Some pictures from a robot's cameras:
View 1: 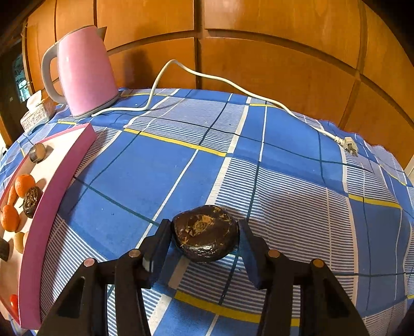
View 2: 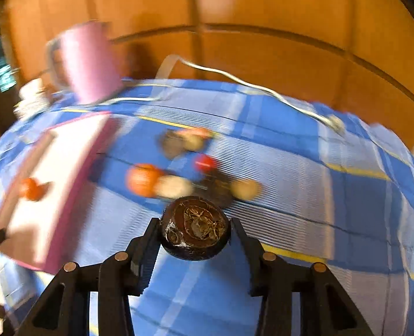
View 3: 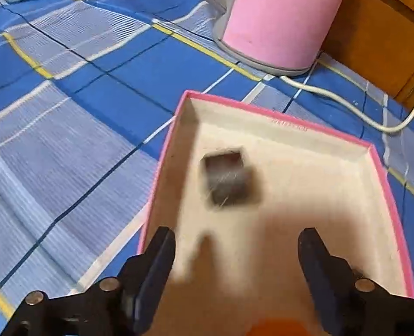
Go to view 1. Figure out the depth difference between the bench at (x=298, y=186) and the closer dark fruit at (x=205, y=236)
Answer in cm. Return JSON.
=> {"result_cm": 6.0}
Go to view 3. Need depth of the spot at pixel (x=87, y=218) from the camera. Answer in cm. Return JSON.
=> {"result_cm": 16.0}
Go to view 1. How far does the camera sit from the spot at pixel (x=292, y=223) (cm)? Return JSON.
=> {"result_cm": 13.0}
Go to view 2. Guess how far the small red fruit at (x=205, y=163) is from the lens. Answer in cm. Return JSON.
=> {"result_cm": 21.8}
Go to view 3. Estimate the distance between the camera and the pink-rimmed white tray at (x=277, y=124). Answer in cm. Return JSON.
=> {"result_cm": 22.2}
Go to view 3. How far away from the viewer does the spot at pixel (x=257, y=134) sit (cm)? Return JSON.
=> {"result_cm": 23.0}
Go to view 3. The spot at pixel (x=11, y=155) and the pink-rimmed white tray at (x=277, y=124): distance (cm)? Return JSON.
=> {"result_cm": 22.4}
